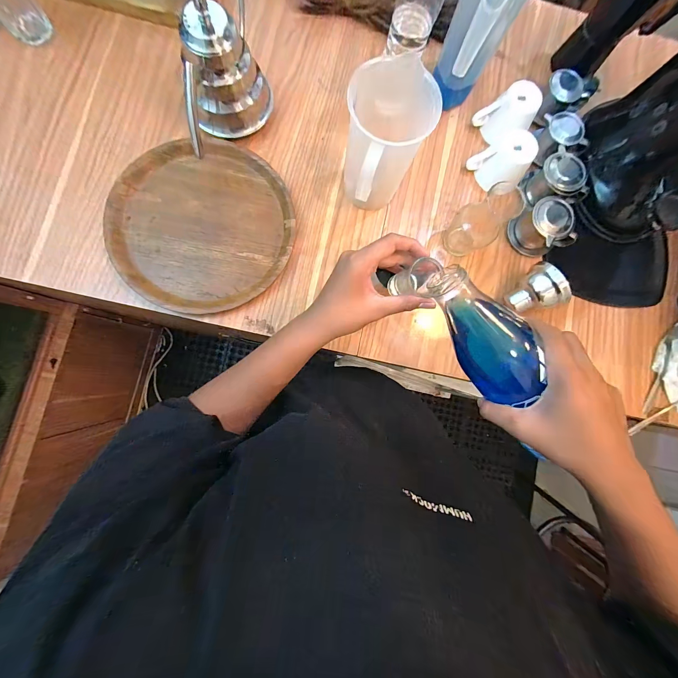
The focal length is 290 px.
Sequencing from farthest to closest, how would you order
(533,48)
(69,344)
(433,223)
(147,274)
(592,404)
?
1. (69,344)
2. (533,48)
3. (433,223)
4. (147,274)
5. (592,404)

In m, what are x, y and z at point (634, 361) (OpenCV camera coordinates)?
(0.547, 0.042, 0.532)

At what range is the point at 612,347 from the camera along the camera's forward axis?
533 millimetres

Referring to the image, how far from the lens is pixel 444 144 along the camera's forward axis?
0.54 metres

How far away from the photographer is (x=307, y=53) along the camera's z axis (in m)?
0.53

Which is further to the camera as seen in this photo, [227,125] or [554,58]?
[554,58]

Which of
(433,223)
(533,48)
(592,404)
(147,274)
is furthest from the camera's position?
(533,48)

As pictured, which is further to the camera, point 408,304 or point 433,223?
point 433,223

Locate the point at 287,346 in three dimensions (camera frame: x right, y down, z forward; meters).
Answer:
(-0.060, 0.008, 0.340)

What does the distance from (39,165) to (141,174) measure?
170 mm

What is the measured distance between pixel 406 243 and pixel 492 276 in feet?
0.99

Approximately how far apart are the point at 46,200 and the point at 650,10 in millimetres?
1025

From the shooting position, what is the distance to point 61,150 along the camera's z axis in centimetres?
47.6

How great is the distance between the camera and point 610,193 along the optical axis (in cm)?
51.8

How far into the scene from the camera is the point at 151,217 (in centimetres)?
47.3

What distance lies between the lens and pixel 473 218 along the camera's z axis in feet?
1.53

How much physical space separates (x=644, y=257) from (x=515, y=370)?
498 millimetres

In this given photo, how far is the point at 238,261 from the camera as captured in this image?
0.48 meters

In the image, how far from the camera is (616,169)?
1.652 ft

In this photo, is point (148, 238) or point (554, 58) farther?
point (554, 58)

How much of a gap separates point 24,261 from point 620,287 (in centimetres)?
104.7

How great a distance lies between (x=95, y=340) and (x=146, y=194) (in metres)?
0.86

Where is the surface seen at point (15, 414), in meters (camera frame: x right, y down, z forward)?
(-0.980, 0.228, 0.871)
